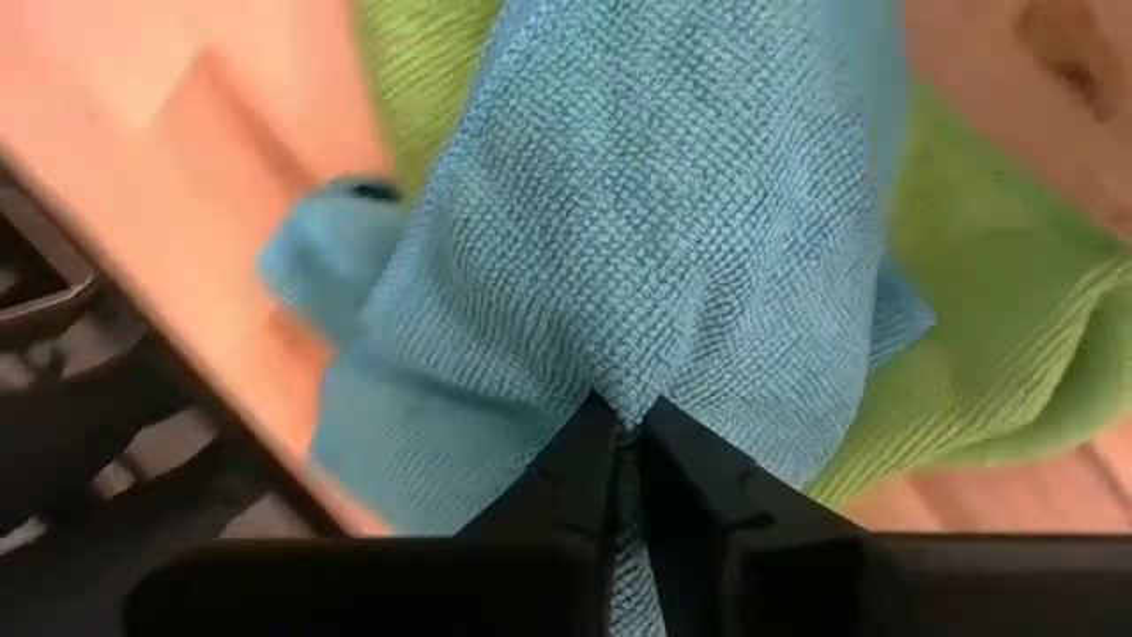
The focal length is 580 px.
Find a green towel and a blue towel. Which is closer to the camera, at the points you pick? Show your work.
Green towel: at (1000, 391), depth ≈ 12.6 cm
Blue towel: at (630, 255), depth ≈ 10.3 cm
Comparison: 10.3 < 12.6
Answer: blue towel
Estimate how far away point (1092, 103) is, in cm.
12.4
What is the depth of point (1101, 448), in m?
0.148
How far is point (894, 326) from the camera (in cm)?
13.3
